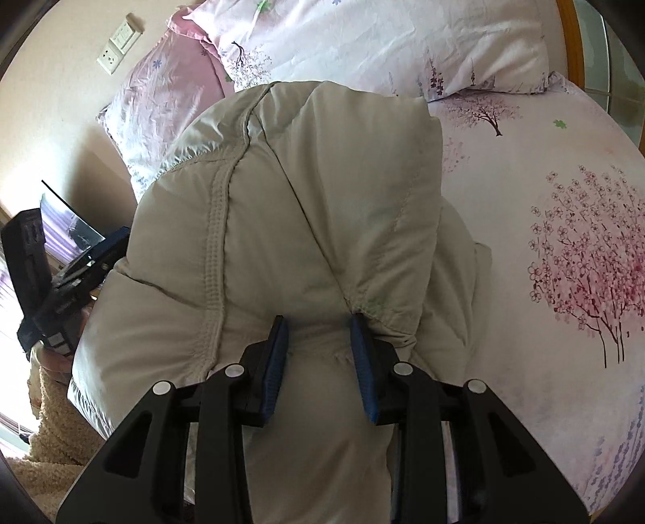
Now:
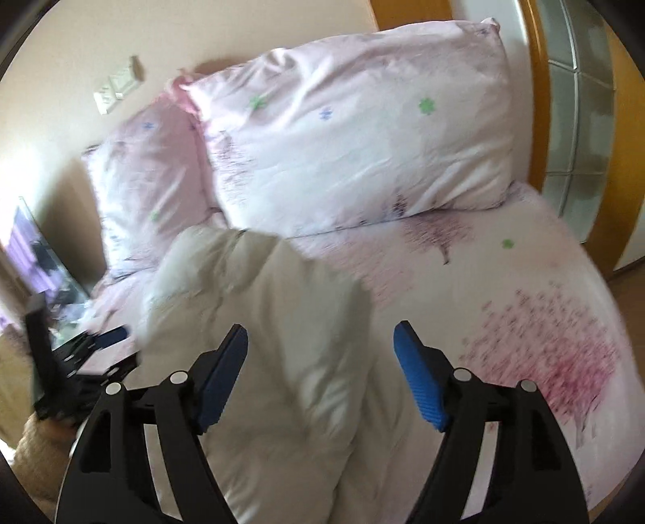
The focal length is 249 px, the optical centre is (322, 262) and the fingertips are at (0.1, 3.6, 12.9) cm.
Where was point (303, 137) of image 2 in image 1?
[316, 23]
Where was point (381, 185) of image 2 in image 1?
[411, 58]
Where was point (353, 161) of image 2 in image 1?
[374, 37]
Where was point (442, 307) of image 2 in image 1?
[504, 175]
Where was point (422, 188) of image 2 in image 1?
[457, 62]
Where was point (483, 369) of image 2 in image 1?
[562, 245]
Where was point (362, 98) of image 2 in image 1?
out of view
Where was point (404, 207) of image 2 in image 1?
[441, 83]
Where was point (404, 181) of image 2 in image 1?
[435, 52]
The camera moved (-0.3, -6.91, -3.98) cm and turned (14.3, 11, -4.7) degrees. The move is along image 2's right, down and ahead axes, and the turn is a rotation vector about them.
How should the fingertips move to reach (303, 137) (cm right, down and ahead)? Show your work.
Same point in image 1: (316, 23)
Lens distortion: too large to triangulate
Depth ≈ 29.3 cm
Right of the camera ≈ -2.5 cm
Down from the camera ≈ -16.2 cm
Offset = (right, down, depth) - fingertips = (-2.5, -16.2, 29.3) - (0.1, 3.6, 12.9) = (-2.6, -19.8, 16.4) cm
Between the fingers? no
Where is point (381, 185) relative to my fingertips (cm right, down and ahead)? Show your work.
Same point in image 1: (411, 58)
Lens distortion: too large to triangulate
Depth ≈ 31.0 cm
Right of the camera ≈ 7.8 cm
Down from the camera ≈ -10.2 cm
Offset = (right, down, depth) - fingertips = (7.8, -10.2, 31.0) - (0.1, 3.6, 12.9) = (7.7, -13.8, 18.1) cm
Between the fingers? no
